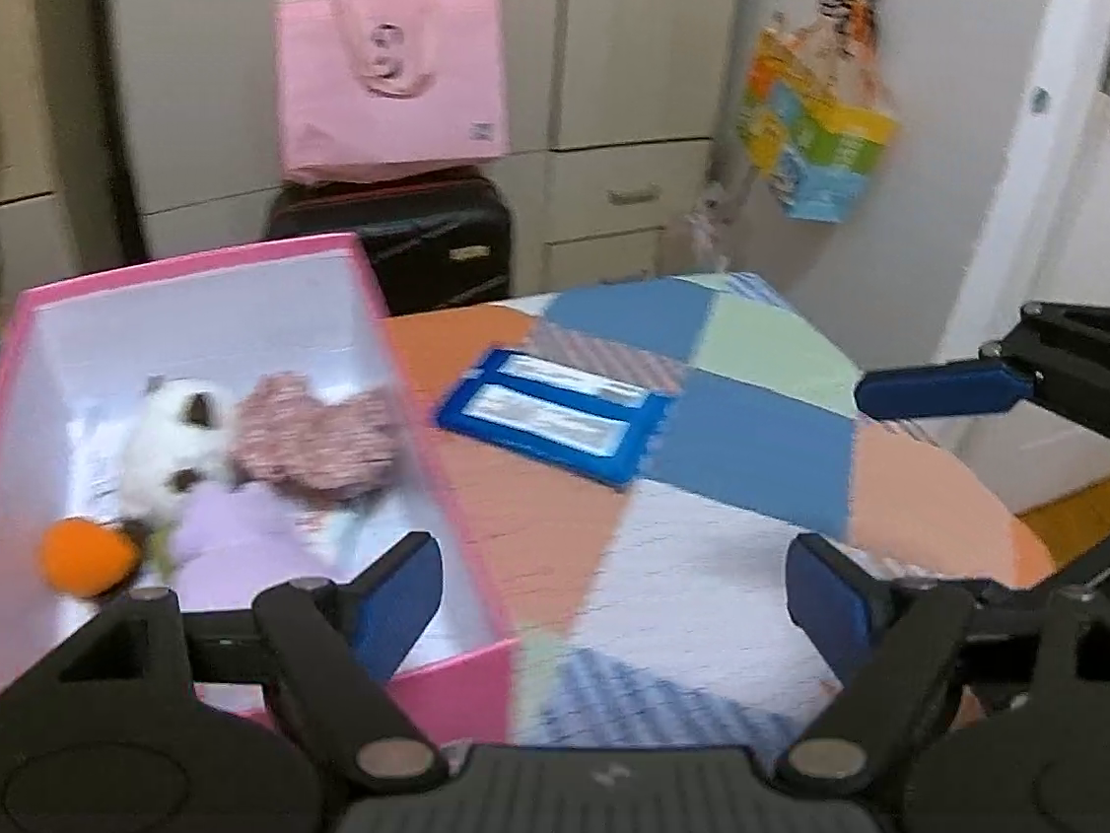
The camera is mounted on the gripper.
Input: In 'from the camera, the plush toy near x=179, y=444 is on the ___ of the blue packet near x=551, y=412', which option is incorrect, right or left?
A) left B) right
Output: B
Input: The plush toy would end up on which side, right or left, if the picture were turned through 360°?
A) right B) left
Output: B
